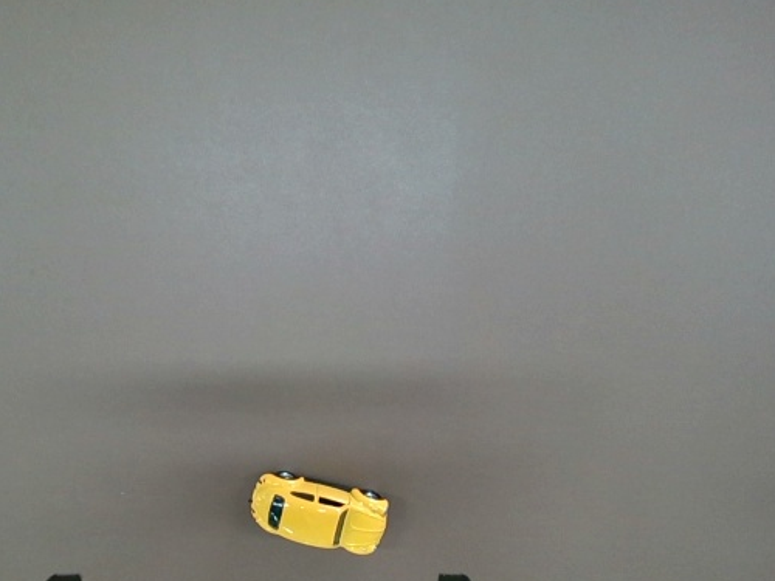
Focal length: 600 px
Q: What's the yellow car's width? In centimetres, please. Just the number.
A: 4.7
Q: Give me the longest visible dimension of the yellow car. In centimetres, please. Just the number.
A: 10.3
